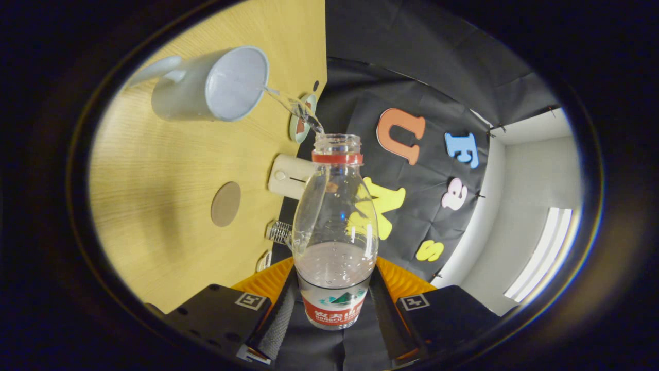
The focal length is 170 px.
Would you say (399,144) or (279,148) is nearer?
(279,148)

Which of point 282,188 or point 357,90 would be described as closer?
point 282,188

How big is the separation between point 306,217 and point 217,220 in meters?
0.285

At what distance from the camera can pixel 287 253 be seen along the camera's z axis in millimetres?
908

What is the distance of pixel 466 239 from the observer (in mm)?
1200

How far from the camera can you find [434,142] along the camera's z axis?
2.959 ft

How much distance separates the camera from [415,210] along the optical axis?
0.974 metres

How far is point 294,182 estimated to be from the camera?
469 mm

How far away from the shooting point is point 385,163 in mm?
876

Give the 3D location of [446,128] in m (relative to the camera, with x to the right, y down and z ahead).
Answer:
(0.758, -0.496, 0.888)

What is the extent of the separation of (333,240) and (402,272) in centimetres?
6.1

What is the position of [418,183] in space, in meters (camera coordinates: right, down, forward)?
(0.508, -0.059, 0.939)

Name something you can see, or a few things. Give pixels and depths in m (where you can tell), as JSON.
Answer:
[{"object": "bottle", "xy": [334, 232], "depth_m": 0.092}, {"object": "cup", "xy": [211, 85]}]

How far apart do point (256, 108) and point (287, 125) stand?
0.197 m

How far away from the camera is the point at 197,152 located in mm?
178

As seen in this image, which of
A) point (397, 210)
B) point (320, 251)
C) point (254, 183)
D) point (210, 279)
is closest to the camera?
point (320, 251)

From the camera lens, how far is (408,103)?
80.8 centimetres

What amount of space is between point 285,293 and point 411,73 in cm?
115.1
